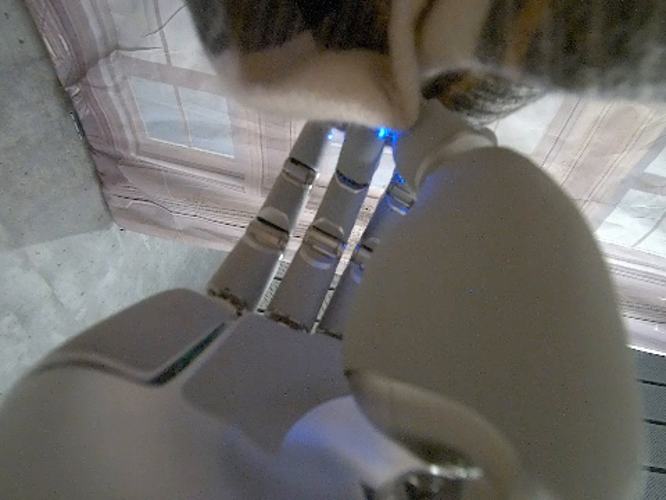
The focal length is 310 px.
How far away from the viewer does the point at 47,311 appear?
28.42 inches

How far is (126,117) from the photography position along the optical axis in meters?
0.634

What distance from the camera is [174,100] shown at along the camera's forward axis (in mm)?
589

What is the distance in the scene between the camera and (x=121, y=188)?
76.3 cm

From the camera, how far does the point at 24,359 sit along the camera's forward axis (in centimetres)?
68.6

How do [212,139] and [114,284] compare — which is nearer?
[212,139]

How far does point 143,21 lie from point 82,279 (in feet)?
1.876

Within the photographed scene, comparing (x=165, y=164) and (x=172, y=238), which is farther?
(x=172, y=238)

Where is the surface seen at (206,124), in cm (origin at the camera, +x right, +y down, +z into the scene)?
(-23.2, -21.5, 60.7)

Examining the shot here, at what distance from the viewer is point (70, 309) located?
77.8 cm

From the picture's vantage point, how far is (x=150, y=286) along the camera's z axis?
1081 mm

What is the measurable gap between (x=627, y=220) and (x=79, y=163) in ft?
3.715

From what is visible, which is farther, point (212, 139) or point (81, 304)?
point (81, 304)

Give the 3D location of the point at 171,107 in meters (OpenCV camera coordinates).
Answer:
(-0.290, -0.238, 0.600)

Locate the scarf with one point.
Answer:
(325, 40)

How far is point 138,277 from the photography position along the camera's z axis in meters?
1.010

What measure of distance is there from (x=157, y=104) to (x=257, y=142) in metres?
0.184

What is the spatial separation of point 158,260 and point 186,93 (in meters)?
0.681
